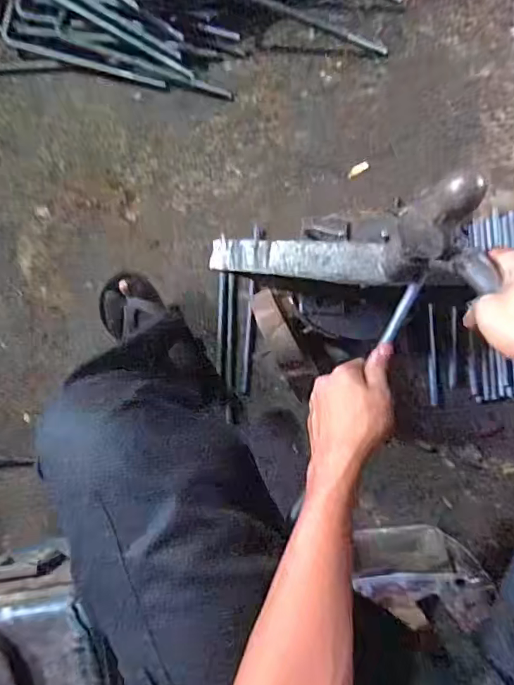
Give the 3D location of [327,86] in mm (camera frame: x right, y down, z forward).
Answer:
(136, -492, 947)

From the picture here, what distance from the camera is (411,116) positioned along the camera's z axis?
91.5 cm

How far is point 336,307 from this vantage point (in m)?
0.684

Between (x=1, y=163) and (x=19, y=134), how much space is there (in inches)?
2.75

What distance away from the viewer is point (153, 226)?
956 millimetres

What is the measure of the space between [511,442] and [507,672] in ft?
1.610

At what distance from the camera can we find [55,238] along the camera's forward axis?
989 millimetres

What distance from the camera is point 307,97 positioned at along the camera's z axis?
95.1cm

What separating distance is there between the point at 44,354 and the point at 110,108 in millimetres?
508

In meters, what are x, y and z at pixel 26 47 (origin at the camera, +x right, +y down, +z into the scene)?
(-0.471, -0.603, 1.008)

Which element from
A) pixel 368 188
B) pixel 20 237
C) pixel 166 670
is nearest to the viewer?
pixel 166 670

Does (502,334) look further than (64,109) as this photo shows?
No

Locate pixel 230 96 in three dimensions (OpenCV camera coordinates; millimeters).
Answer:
(-52, -476, 954)

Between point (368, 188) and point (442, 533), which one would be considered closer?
point (442, 533)

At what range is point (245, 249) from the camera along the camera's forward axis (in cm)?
55.8

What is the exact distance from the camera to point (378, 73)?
936 mm

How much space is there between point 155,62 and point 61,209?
34.0cm

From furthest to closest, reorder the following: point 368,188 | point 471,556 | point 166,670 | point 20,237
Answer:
point 20,237, point 368,188, point 471,556, point 166,670

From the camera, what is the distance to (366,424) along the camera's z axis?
427 mm

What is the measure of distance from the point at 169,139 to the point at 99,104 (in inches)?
6.87

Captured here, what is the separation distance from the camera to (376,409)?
0.436 metres

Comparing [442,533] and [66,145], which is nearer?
[442,533]

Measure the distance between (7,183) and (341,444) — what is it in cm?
93.0
